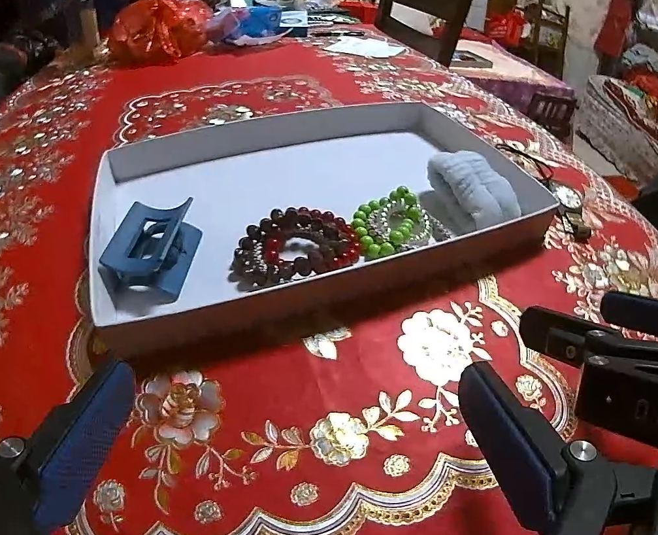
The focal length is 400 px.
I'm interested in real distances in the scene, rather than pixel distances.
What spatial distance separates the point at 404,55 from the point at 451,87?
19.2 cm

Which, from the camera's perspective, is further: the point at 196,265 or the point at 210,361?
the point at 196,265

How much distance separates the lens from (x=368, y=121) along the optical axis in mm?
410

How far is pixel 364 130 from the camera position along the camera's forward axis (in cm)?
41.4

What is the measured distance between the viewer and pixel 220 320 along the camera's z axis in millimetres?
211

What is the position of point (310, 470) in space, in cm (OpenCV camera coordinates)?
(-0.7, 9.5, 17.3)

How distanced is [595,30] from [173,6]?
11.202 feet

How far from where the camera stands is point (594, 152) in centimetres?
228.4

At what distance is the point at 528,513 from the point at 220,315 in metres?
0.174

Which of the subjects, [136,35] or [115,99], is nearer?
[115,99]

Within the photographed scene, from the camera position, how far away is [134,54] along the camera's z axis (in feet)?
2.039

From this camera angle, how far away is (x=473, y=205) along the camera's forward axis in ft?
0.938

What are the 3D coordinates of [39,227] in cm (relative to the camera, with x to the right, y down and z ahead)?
(-25.3, -3.5, 28.8)

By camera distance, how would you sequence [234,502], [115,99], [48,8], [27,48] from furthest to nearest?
[27,48]
[48,8]
[115,99]
[234,502]

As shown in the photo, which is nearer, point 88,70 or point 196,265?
point 196,265

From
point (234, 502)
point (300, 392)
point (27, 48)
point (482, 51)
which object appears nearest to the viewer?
point (234, 502)

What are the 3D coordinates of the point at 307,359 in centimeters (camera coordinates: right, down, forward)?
(-1.2, 5.1, 21.9)

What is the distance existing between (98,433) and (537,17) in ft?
11.777

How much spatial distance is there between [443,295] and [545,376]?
0.284 ft

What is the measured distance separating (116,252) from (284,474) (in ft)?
0.542

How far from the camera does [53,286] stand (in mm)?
241

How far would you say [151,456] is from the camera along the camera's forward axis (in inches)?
6.63

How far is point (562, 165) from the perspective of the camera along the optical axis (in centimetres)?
41.6
